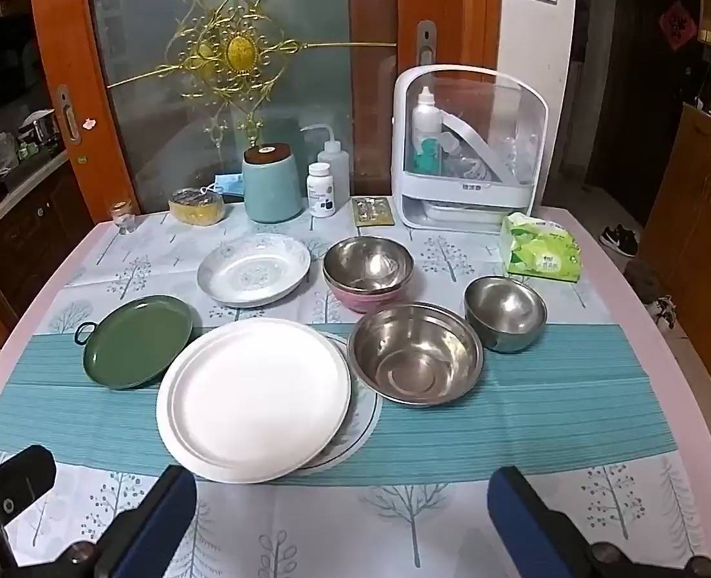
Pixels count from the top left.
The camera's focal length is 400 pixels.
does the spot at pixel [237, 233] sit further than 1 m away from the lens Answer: no
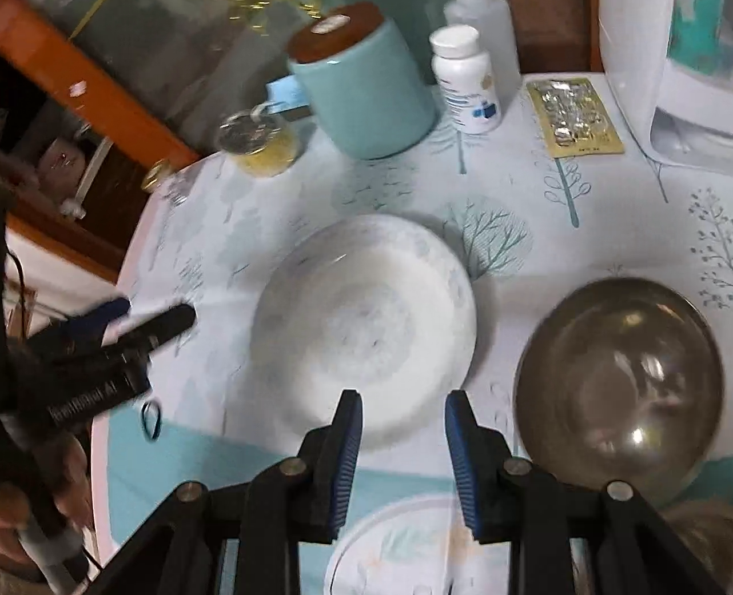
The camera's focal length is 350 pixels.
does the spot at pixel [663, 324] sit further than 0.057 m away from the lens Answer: yes
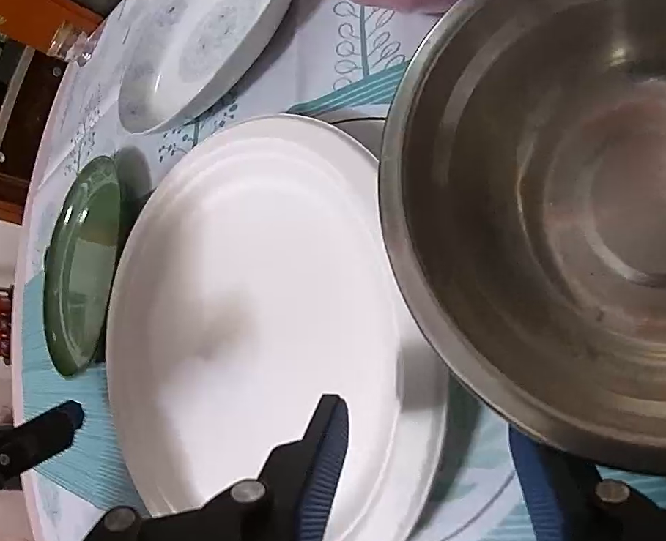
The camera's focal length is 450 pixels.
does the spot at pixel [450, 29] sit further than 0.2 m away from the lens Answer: no
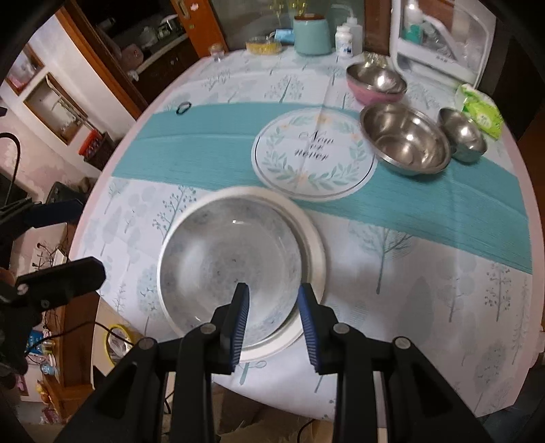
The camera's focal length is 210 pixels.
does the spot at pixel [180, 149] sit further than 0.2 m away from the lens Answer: yes
